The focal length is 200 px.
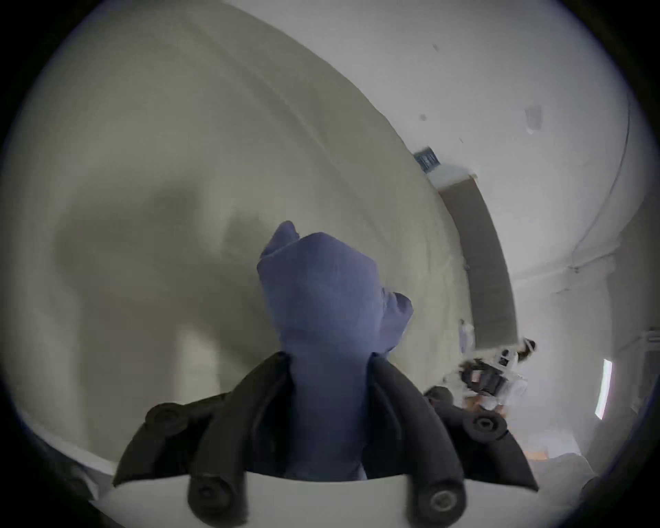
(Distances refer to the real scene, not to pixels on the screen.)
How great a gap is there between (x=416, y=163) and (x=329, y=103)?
817 mm

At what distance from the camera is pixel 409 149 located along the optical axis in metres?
1.033

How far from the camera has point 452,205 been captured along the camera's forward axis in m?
1.154

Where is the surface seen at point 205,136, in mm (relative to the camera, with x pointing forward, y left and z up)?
(131, 117, 119)

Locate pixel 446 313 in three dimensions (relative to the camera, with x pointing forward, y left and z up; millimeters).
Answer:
(588, -401, -169)

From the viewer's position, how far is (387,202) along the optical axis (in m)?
0.394

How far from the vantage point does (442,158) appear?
106.0 cm

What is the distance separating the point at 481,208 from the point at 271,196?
1.370 meters

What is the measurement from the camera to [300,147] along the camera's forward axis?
0.227 m

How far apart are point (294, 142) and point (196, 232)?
0.580 ft

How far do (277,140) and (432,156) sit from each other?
1.270 meters

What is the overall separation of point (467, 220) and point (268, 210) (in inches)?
52.08

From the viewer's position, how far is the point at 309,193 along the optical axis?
8.63 inches

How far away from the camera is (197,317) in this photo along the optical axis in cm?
10.9

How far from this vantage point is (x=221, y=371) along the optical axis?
4.33 inches

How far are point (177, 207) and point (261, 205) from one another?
76mm

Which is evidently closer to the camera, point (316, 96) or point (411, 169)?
point (316, 96)

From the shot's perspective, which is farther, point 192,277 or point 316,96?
point 316,96

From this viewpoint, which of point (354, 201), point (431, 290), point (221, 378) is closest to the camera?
point (221, 378)

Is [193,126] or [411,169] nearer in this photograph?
[193,126]

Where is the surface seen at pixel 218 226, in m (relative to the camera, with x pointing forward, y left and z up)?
(0.133, 0.087, 0.030)

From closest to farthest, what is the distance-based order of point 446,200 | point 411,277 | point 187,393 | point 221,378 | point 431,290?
point 187,393, point 221,378, point 411,277, point 431,290, point 446,200

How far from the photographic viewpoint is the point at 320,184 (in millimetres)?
239
